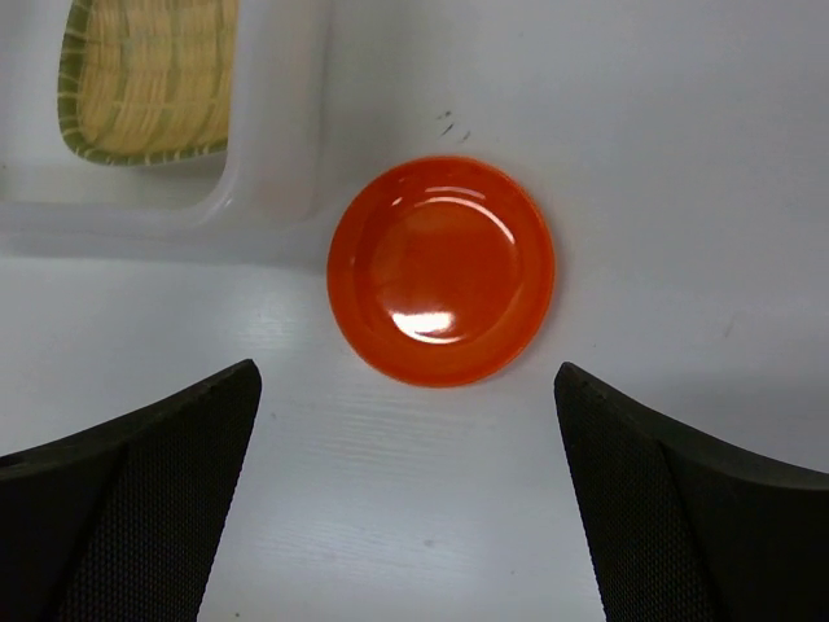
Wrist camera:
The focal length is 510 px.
Which object, the orange plate @ column 442, row 259 or the tan woven tray @ column 145, row 64, has more distance to the camera? the tan woven tray
Distance of the tan woven tray @ column 145, row 64 relative to the orange plate @ column 442, row 259? 29.1 centimeters
is the orange plate @ column 442, row 259 thinner than 20 centimeters across yes
